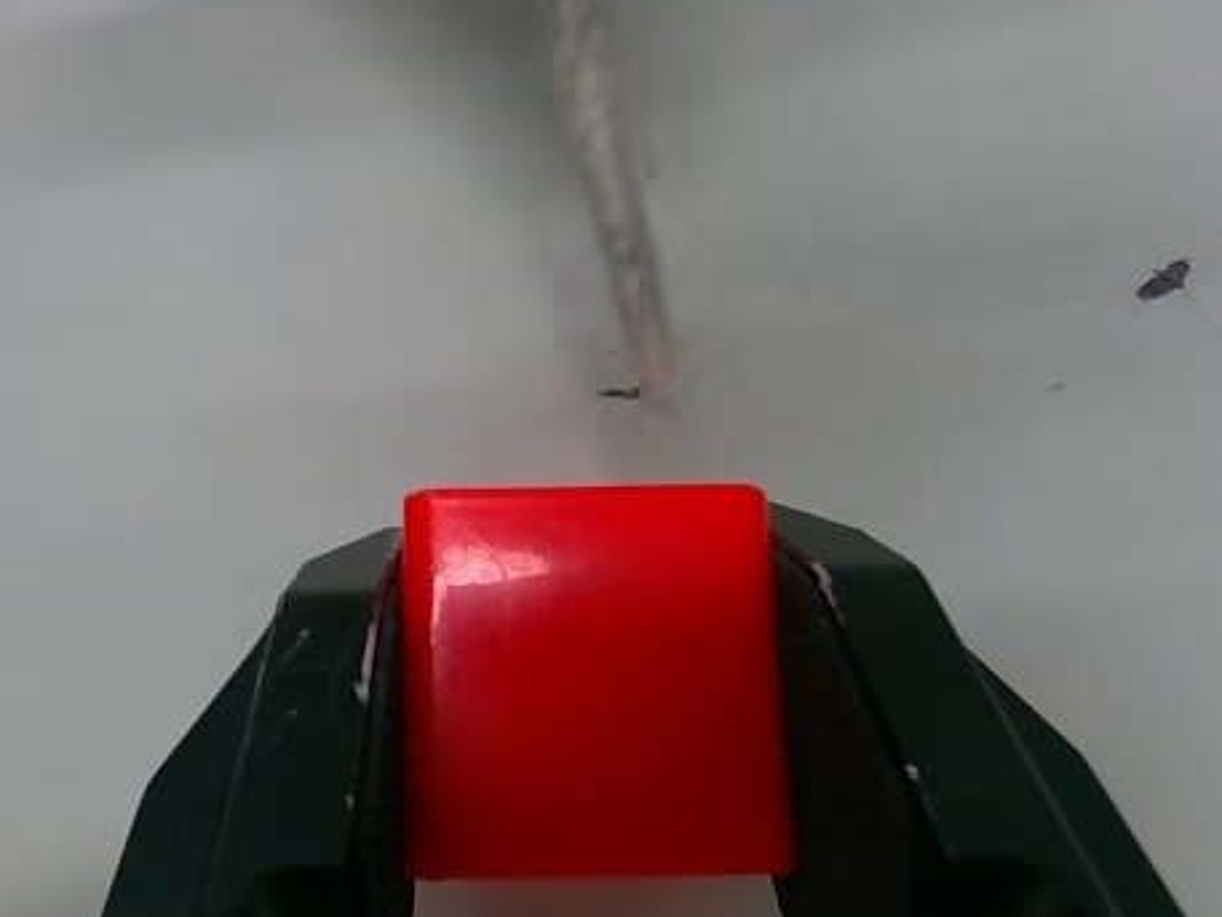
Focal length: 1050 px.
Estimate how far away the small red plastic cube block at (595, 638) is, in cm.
7.9
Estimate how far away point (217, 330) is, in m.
0.12
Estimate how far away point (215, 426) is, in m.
0.12
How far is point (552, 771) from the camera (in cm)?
7.7
